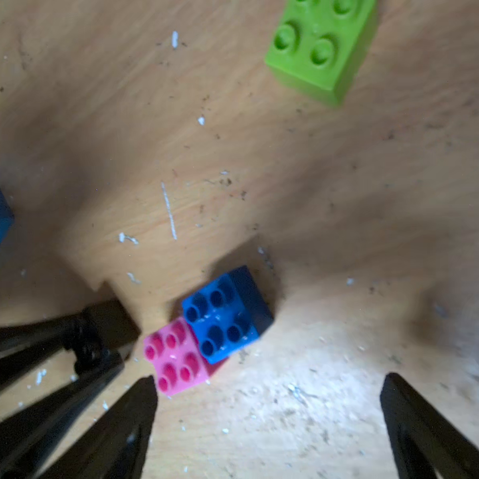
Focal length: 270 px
**Question:** Left or right of the claw is the pink brick at (170,346)? Use a full sentence.
**Answer:** With the gripper as reference, the pink brick at (170,346) sits to the left.

**Question:** Is the gripper more to the left than the green brick at (325,32) is?
**Answer:** yep

**Question:** State the gripper-frame displacement from the fingertips to the dark blue brick at (229,316). Use a full sentence.
**Answer:** Seen from the gripper's frame, the fingertips reach the dark blue brick at (229,316) by moving 2 cm left, 0 cm up and 3 cm forward.

**Question:** Find the depth of the pink brick at (170,346). Use a full sentence.
**Answer:** Judging by eye, the pink brick at (170,346) is 14 cm from the camera.

**Question:** How far should the end effector advance along its axis to be level with the green brick at (325,32)? Use a full sentence.
**Answer:** The forward offset of the green brick at (325,32) from the gripper's fingertips along the gripper's pointing direction is 6 cm.

